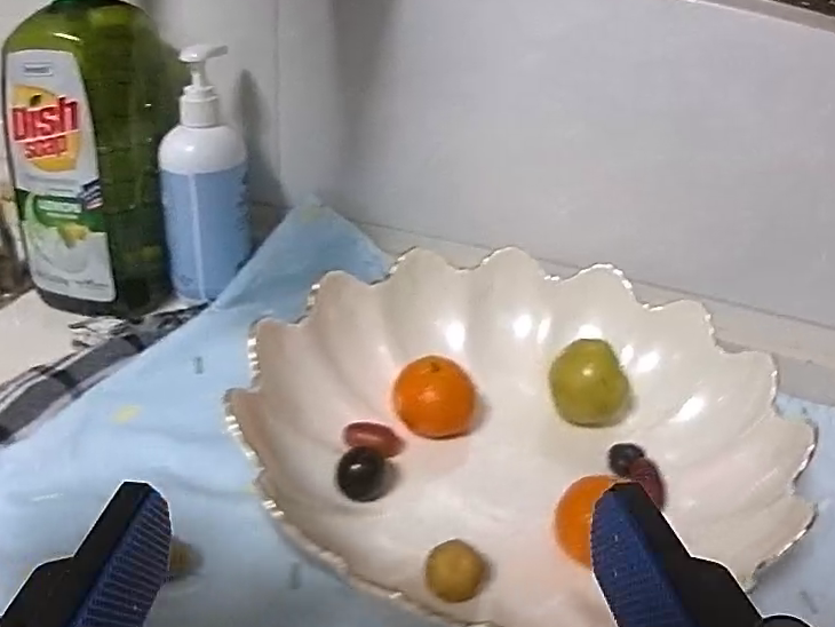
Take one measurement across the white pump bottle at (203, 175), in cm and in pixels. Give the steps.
Actual span ≈ 6.0 cm
Opposite edges: (159, 179), (246, 173)
Span in the image = √((246 - 159)² + (179 - 173)²) = 87 px
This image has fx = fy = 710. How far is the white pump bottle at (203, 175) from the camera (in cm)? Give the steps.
Distance from the camera = focal length × actual span / span in the image = 710 × 6.0 / 87 = 49.0 cm
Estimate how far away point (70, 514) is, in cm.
32.0
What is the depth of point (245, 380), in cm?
43.4
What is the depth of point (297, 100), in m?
0.476
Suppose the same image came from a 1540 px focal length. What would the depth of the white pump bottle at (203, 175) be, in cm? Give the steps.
Distance from the camera = focal length × actual span / span in the image = 1540 × 6.0 / 87 = 106.2 cm
